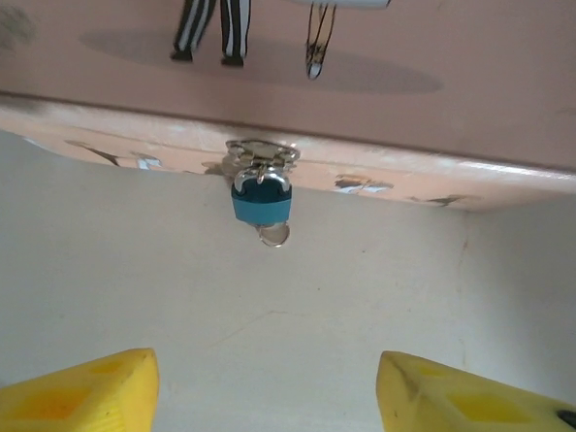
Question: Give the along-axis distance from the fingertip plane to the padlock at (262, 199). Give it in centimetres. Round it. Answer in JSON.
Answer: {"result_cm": 7}

